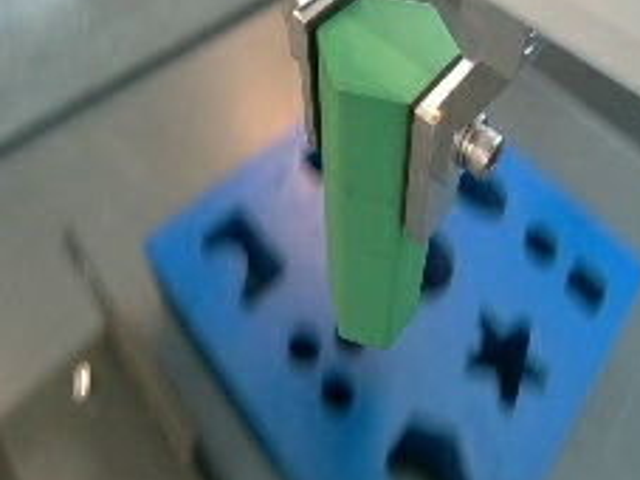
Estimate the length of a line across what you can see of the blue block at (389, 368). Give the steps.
Real span ~ 23.7 cm
Edges: (269, 450), (599, 228)
Span in the image = sqrt((599 - 269)**2 + (450 - 228)**2) = 398 px
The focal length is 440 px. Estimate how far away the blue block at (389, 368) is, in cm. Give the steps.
Distance = focal length * real span / span in the image = 440 * 23.7 / 398 = 26.2 cm
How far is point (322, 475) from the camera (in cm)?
21.1
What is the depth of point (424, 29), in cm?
12.7
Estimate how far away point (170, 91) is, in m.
0.401
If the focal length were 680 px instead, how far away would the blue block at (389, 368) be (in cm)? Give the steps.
Distance = focal length * real span / span in the image = 680 * 23.7 / 398 = 40.5 cm
